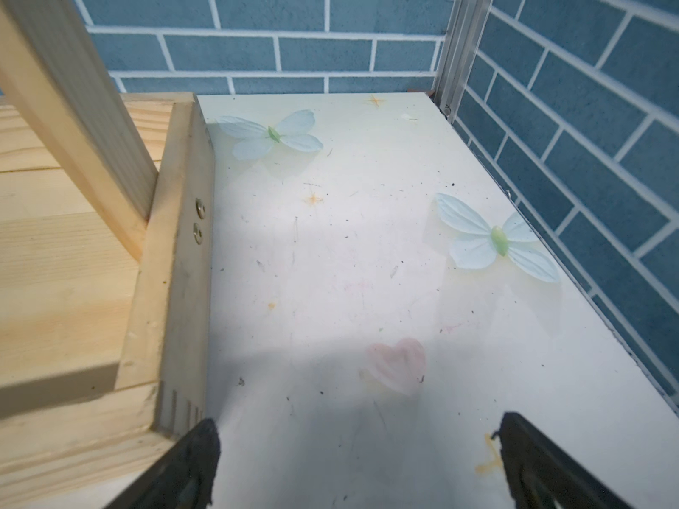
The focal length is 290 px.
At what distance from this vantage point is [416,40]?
1.221ft

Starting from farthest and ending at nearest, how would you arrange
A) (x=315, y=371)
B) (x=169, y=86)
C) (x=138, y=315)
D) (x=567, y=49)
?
(x=169, y=86) > (x=567, y=49) > (x=315, y=371) > (x=138, y=315)

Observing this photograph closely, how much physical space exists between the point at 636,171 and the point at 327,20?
34.6 centimetres

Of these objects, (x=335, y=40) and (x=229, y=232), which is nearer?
(x=229, y=232)

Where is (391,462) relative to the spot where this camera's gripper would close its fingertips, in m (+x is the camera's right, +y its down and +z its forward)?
(0.022, 0.044, 0.047)

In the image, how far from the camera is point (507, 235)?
0.807 feet

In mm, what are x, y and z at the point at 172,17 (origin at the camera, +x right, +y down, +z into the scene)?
(-180, -239, 327)

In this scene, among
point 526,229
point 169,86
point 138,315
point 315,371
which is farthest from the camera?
point 169,86

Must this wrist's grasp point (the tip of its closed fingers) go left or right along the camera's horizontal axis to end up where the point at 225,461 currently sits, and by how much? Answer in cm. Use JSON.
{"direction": "left", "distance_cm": 5.9}

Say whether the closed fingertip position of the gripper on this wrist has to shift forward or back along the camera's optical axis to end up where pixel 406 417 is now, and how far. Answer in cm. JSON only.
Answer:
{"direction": "forward", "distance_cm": 6.1}

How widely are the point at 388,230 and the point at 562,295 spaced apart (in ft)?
0.46

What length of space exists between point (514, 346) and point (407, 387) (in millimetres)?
82

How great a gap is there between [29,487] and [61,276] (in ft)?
0.40

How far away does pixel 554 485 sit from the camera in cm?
6.4

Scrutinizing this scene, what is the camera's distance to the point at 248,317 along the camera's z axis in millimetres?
180

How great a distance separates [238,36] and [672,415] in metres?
0.49

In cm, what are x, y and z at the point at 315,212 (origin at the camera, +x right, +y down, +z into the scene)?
(-1.9, -3.3, 24.5)

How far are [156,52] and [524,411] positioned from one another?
0.48 meters

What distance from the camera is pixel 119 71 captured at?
0.36 m

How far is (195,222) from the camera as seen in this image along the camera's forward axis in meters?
0.18

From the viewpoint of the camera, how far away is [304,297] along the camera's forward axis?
19.3 cm

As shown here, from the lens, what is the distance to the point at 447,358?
177 millimetres

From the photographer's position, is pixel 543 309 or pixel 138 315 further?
pixel 543 309

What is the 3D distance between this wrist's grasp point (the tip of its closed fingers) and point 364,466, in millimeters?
64

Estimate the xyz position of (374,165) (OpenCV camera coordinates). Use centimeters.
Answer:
(3.8, -8.5, 29.5)

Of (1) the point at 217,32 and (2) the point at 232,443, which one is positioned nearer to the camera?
(2) the point at 232,443

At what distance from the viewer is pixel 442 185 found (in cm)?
28.5
